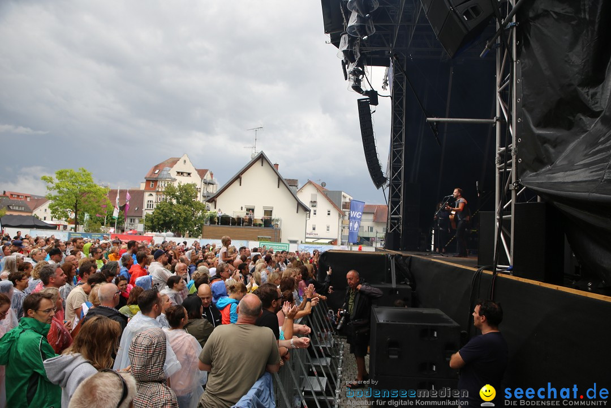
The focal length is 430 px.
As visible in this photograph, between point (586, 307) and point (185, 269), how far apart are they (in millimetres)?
5549

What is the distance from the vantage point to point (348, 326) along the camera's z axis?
715cm

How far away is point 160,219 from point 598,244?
172ft

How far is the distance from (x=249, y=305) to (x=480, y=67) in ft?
37.2

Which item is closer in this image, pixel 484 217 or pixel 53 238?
pixel 484 217

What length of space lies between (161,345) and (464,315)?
355cm

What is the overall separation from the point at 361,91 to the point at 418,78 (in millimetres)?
1791

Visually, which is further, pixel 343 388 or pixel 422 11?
pixel 422 11

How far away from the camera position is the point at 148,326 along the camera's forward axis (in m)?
3.65

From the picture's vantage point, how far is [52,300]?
3.40 metres

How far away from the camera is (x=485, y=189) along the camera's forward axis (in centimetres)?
1385

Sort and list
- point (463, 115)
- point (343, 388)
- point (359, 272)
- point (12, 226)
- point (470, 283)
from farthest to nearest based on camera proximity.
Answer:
point (12, 226), point (463, 115), point (359, 272), point (343, 388), point (470, 283)

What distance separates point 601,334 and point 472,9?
13.1 feet

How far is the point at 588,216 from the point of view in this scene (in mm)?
3074

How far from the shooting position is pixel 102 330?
2.82m

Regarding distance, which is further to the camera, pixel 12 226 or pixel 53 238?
pixel 12 226

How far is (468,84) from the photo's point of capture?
12492 millimetres

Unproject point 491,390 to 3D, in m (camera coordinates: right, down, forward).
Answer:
(1.50, 1.50, 3.45)

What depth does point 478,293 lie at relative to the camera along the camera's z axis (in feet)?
15.3

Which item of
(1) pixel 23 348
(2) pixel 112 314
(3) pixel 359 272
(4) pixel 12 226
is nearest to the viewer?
(1) pixel 23 348

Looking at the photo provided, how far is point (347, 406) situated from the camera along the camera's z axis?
5.43m

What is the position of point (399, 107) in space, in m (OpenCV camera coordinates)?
(2.97, -3.04, 13.52)

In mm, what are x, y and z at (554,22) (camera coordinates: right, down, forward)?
(2220, -1619, 3826)
